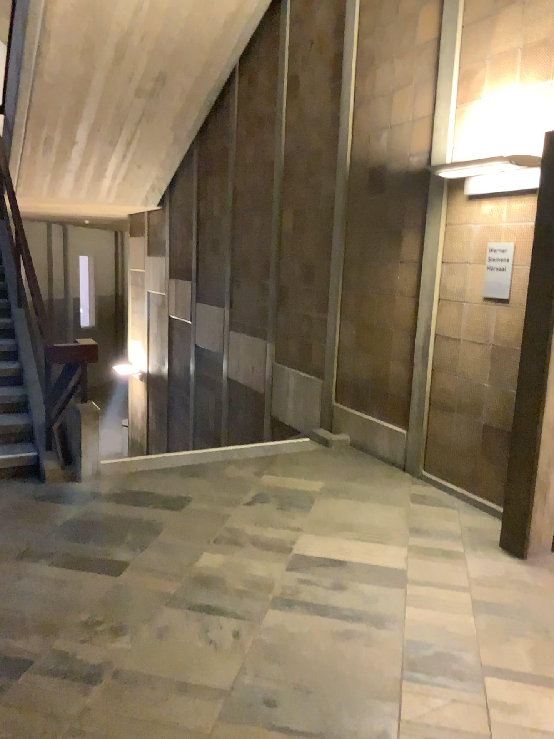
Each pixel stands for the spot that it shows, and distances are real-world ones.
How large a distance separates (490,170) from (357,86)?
165cm

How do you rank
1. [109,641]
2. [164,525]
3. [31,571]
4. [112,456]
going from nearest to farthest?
[109,641] → [31,571] → [164,525] → [112,456]

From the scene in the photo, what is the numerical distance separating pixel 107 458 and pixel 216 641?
8.01ft

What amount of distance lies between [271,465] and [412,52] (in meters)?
3.18

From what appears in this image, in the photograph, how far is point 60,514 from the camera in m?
3.62

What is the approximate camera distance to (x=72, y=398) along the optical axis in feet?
14.0

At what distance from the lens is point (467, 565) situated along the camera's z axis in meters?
3.20

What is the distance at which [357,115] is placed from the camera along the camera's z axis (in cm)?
492

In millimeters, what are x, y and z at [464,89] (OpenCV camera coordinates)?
(1225, -1764, 3986)

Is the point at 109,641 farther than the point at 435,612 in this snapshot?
No

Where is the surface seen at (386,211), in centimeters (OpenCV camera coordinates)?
(86, -117, 477)

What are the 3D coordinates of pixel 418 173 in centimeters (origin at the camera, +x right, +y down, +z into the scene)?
(103, -135, 442)

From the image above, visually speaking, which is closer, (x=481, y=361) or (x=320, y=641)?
(x=320, y=641)

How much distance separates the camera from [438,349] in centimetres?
434

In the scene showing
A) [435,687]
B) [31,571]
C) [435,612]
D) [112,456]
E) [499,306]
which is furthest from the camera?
[112,456]

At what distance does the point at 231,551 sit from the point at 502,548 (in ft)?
4.89

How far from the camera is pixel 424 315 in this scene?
4418mm

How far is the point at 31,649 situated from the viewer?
94.2 inches

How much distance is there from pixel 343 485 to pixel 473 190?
2.14 metres

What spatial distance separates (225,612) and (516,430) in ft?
5.87

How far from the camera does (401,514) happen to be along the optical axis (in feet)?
12.6

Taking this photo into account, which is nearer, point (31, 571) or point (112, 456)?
point (31, 571)

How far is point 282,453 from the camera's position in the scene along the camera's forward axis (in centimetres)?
494
